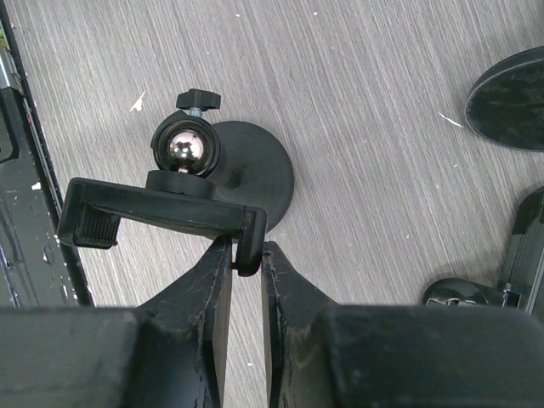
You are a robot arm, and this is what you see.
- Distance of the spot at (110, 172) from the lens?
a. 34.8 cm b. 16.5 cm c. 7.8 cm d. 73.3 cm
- a
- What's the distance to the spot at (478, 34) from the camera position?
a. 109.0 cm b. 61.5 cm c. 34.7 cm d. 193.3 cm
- c
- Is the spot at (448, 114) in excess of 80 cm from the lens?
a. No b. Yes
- a
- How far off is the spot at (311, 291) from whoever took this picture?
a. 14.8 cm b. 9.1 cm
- b
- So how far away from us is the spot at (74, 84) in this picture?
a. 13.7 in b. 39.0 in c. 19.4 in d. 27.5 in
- a
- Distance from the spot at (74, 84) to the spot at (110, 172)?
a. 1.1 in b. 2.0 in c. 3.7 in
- c
